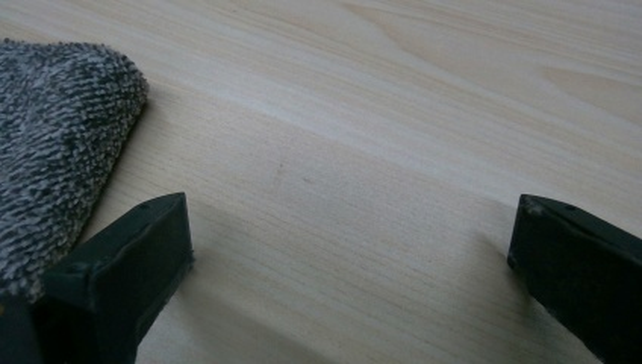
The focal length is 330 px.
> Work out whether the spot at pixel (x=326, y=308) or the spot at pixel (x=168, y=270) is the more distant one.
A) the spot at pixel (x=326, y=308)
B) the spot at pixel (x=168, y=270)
A) the spot at pixel (x=326, y=308)
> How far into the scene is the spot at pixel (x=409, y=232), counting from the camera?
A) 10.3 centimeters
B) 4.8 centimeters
A) 10.3 centimeters
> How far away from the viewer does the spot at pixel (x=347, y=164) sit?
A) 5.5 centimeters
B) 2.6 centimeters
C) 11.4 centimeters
C) 11.4 centimeters
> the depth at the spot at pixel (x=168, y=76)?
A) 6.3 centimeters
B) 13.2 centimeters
B) 13.2 centimeters
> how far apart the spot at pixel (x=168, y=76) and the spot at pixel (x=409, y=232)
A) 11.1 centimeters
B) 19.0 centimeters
A) 11.1 centimeters
